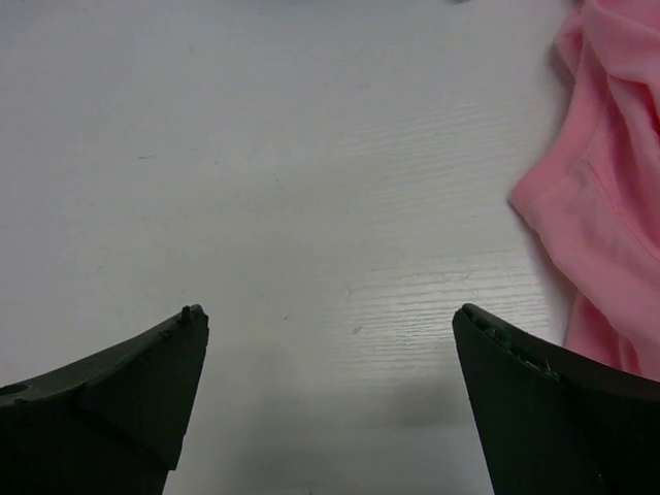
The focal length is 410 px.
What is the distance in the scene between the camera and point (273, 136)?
24.8cm

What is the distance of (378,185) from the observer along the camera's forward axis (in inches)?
8.86

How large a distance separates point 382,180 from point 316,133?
0.052 metres

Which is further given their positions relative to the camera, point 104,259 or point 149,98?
point 149,98

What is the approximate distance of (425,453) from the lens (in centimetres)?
18.2

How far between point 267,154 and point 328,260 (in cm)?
7.9

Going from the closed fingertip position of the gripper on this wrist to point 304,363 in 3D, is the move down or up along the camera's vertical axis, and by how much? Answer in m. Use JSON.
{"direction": "down", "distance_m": 0.033}

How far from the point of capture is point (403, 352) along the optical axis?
0.196 m

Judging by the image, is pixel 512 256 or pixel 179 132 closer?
pixel 512 256

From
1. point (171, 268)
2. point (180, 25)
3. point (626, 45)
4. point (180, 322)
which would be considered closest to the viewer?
point (180, 322)

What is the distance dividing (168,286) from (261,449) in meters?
0.103

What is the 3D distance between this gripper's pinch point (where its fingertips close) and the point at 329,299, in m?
0.062

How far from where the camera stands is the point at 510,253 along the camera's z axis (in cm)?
20.1

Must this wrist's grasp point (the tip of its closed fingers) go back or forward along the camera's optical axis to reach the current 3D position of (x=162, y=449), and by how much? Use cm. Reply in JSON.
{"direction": "back", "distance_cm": 4.1}

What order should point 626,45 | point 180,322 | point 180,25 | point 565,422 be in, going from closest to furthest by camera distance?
point 565,422
point 180,322
point 626,45
point 180,25

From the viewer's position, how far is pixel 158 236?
242 mm

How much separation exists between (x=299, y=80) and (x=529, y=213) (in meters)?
0.160

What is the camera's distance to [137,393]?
9.5 cm

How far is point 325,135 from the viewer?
24.1 cm

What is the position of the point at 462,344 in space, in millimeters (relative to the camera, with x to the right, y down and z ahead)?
(46, 32, 139)

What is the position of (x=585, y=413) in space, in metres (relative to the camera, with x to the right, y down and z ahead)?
(0.046, 0.029, 0.071)

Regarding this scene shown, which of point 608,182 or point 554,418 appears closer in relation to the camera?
point 554,418

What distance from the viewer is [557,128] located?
0.708 ft

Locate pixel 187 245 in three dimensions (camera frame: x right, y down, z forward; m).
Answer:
(-0.083, -0.003, 0.236)

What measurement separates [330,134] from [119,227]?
0.142 metres

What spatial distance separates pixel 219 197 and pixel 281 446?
14.1cm

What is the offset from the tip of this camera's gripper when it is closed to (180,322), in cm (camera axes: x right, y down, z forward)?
(-4.4, -0.2, -2.5)
